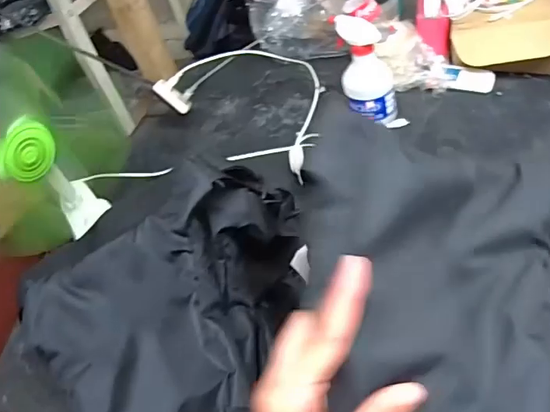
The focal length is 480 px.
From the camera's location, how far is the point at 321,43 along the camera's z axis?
93.9 centimetres

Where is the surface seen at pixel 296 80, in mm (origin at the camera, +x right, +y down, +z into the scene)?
(33, -245, 924)

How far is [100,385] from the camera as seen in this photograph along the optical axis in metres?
0.391

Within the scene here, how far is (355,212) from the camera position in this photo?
251mm

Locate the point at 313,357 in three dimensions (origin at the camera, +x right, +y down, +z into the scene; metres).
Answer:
(0.017, 0.071, 0.220)

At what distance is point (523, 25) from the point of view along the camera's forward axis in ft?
2.349

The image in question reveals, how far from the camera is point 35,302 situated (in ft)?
1.344

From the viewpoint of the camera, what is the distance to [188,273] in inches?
16.31

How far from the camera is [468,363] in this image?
241 millimetres

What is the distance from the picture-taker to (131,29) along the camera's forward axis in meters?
1.112

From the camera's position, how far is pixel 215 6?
0.940m
